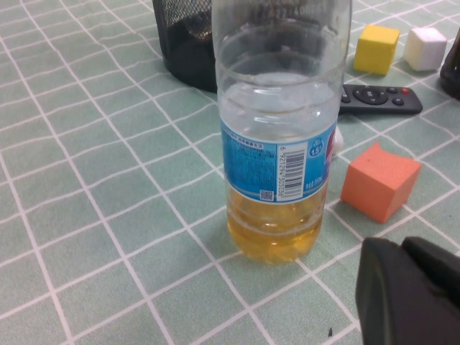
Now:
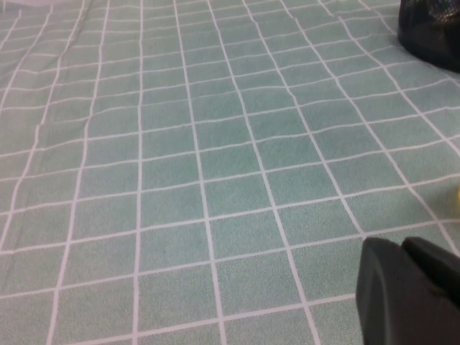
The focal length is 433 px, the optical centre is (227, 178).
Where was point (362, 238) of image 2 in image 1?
[148, 302]
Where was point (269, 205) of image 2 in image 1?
[47, 290]
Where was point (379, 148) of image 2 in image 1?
[157, 191]
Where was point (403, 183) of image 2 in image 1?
[182, 226]
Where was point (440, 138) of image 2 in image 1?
[210, 168]
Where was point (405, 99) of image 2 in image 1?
[176, 131]
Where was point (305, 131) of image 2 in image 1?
[80, 186]
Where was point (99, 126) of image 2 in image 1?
out of view
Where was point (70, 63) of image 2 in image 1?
out of view
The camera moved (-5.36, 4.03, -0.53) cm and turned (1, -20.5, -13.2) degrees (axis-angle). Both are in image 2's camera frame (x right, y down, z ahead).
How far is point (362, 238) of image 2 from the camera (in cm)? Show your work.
Match in image 1: (148, 302)
Lens distortion: small
Corrected for the turn = (148, 302) rotated by (-1, 20.5, 13.2) degrees = (276, 305)
Disparity in x = 276 − 362 = -86 px
Pixels from centre = 276 − 227 = 49 px
Depth = (focal length × move right − pixels from centre × move ahead) ÷ disparity = (433 × (-5.36) − 49 × (-0.53)) ÷ (-86) = (-2320.88 − (-25.97)) ÷ (-86) = -2294.91 ÷ (-86) = 26.7 cm
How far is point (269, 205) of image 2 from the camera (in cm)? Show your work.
Match in image 1: (47, 290)
Lens distortion: small
Corrected for the turn = (47, 290) rotated by (-1, 20.5, 13.2) degrees = (190, 265)
Disparity in x = 190 − 269 = -79 px
Pixels from centre = 190 − 227 = -37 px
Depth = (focal length × move right − pixels from centre × move ahead) ÷ disparity = (433 × (-5.36) − (-37) × (-0.53)) ÷ (-79) = (-2320.88 − 19.61) ÷ (-79) = -2340.49 ÷ (-79) = 29.6 cm
